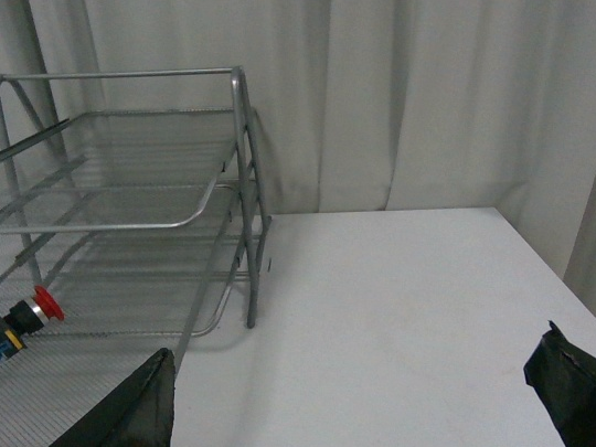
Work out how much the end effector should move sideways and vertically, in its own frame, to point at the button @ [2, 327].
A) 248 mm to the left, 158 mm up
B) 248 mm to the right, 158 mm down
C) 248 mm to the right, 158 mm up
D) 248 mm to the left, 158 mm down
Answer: D) 248 mm to the left, 158 mm down
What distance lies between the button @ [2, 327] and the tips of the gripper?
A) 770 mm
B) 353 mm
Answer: B) 353 mm
